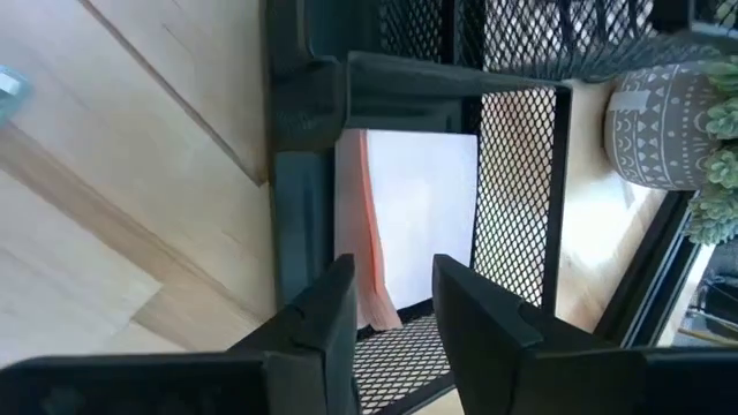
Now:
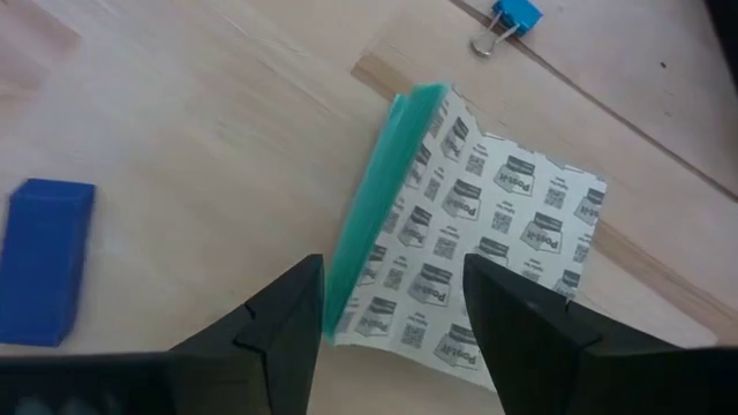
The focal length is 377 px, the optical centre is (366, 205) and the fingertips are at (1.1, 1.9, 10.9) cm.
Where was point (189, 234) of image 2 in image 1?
out of view
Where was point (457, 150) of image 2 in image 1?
out of view
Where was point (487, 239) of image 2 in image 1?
out of view
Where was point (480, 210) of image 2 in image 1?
out of view
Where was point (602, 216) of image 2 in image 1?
[19, 122]
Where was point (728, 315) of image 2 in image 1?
[175, 259]
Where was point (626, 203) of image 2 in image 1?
[56, 112]
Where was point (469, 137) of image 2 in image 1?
out of view
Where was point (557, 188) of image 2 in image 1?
out of view
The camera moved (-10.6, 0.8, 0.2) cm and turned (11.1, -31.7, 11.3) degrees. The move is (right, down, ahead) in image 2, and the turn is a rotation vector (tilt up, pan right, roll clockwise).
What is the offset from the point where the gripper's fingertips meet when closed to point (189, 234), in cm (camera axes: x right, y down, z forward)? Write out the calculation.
In image 1: out of view, so can't triangulate
Estimated depth ~ 12.2 cm
Right of the camera = (x - centre x) * depth / focal length = (189 - 366) * 12.2 / 377 = -5.7 cm
Down from the camera = (y - centre y) * depth / focal length = (234 - 205) * 12.2 / 377 = 0.9 cm
Offset = (right, down, depth) - fingertips = (-5.7, 0.9, 12.2) - (1.1, 1.9, 10.9) = (-6.8, -1.0, 1.3) cm
Between the fingers? no
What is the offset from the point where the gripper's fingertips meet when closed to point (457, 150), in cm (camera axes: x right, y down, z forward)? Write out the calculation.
In image 1: out of view, so can't triangulate
Estimated depth ~ 11.9 cm
Right of the camera = (x - centre x) * depth / focal length = (457 - 366) * 11.9 / 377 = 2.9 cm
Down from the camera = (y - centre y) * depth / focal length = (150 - 205) * 11.9 / 377 = -1.7 cm
Offset = (right, down, depth) - fingertips = (2.9, -1.7, 11.9) - (1.1, 1.9, 10.9) = (1.8, -3.6, 1.0) cm
Between the fingers? no
